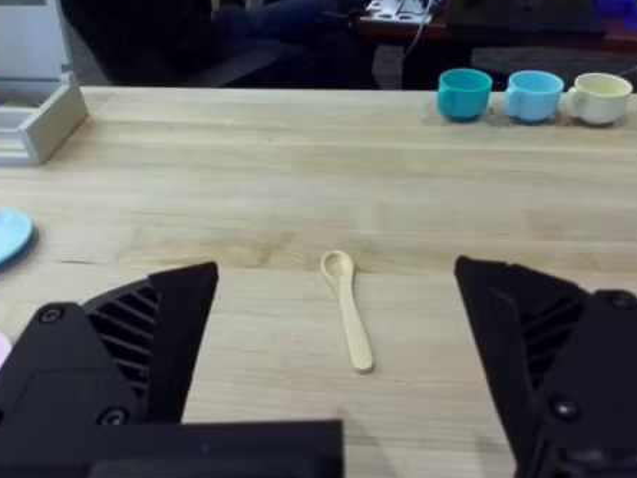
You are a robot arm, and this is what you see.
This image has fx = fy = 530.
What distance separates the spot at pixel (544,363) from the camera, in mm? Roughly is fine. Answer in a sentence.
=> I'd say 129 mm.
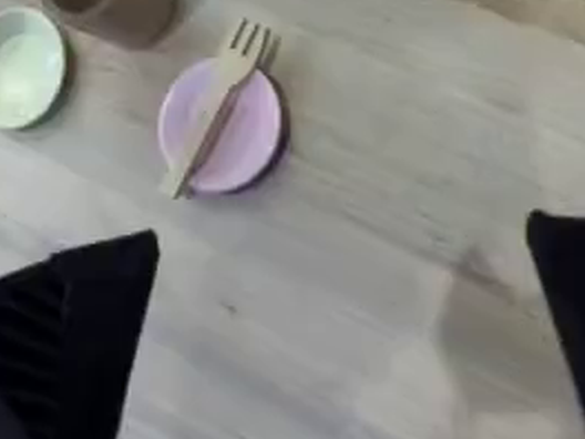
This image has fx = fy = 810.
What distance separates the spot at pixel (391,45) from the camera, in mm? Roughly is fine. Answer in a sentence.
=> I'd say 446 mm.
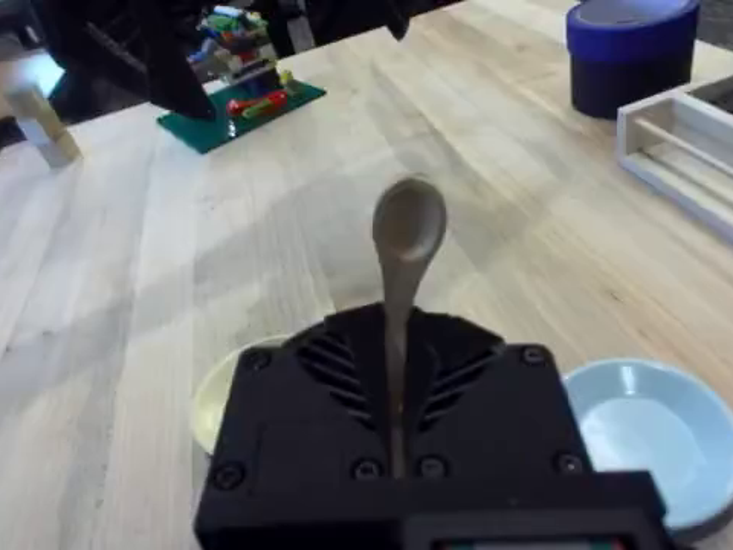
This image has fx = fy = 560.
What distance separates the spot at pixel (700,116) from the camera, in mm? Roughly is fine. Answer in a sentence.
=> I'd say 344 mm.
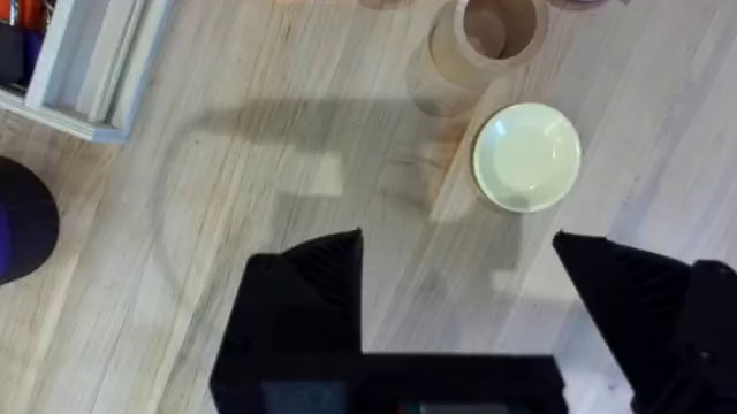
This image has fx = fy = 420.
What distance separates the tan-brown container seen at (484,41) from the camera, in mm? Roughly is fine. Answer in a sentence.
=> I'd say 300 mm.
